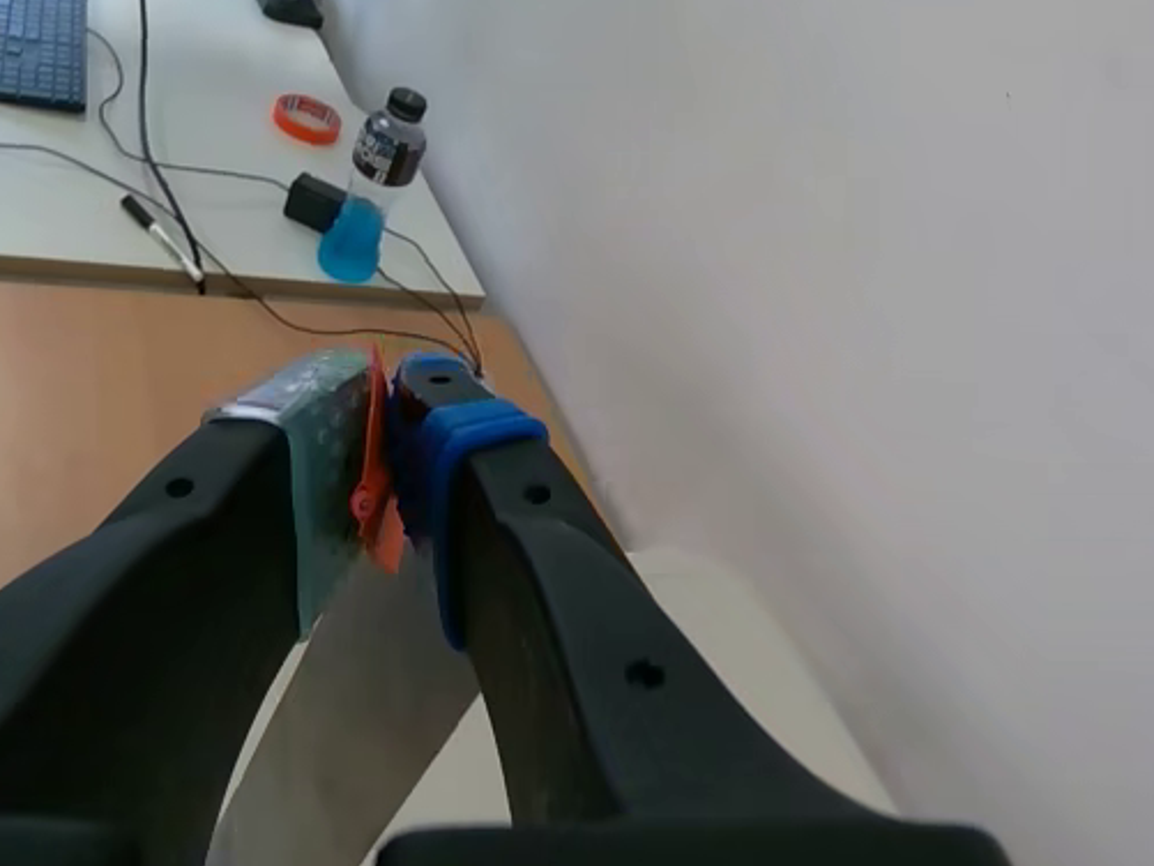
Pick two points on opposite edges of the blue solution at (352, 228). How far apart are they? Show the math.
Actual size ≈ 9.2 cm
Endpoints: (345, 282), (357, 200)
Size in the image = √((357 - 345)² + (282 - 200)²) = 83 px
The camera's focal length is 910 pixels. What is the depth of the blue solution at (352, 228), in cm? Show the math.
Depth = focal length · actual size / size in the image = 910 · 9.2 / 83 = 100.9 cm
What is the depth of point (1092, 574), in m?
0.543
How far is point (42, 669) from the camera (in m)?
0.063
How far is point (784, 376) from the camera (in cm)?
74.3
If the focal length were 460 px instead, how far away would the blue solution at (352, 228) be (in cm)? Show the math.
Depth = focal length · actual size / size in the image = 460 · 9.2 / 83 = 51.0 cm
